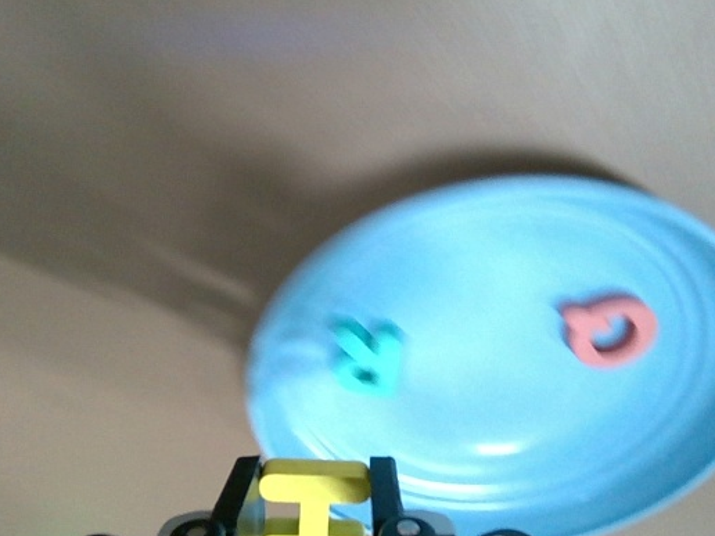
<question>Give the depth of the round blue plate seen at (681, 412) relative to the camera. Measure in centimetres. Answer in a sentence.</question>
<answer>Seen from the camera, the round blue plate seen at (681, 412) lies at a depth of 22.7 centimetres.</answer>
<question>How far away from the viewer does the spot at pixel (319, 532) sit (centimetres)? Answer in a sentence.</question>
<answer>Relative to the camera, the spot at pixel (319, 532) sits at a depth of 14.9 centimetres.</answer>
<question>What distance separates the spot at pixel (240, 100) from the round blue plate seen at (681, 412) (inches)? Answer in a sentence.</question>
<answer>The distance of the spot at pixel (240, 100) from the round blue plate seen at (681, 412) is about 8.5 inches.</answer>
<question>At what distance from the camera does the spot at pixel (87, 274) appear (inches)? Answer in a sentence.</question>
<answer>The distance between the lens and the spot at pixel (87, 274) is 8.3 inches.</answer>
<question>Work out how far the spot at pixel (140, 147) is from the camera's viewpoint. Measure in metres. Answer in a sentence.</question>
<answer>The spot at pixel (140, 147) has a depth from the camera of 0.182 metres.</answer>
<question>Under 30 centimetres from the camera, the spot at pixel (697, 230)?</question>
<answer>Yep</answer>
